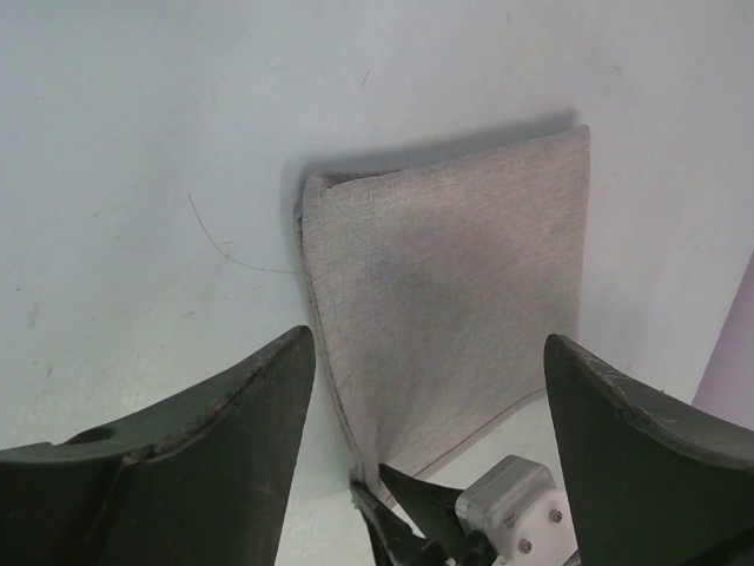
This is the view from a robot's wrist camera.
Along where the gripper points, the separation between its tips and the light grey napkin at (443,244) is 156 millimeters.
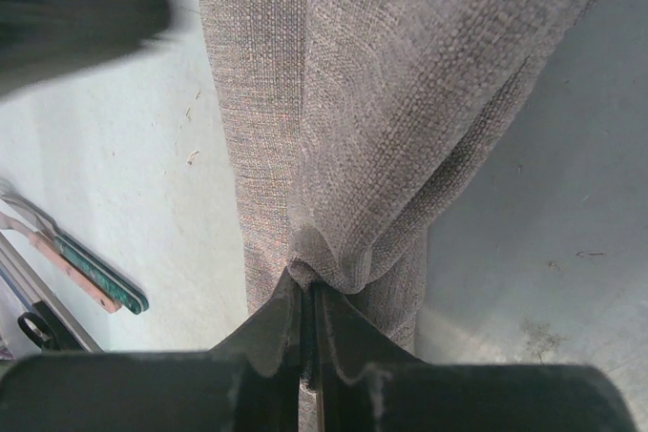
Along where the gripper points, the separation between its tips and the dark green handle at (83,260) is 88 millimeters.
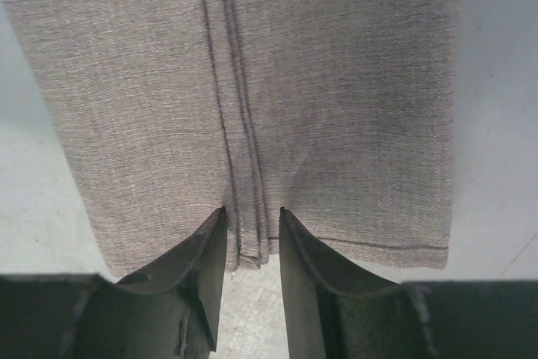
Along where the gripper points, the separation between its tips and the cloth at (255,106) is 27 millimeters.
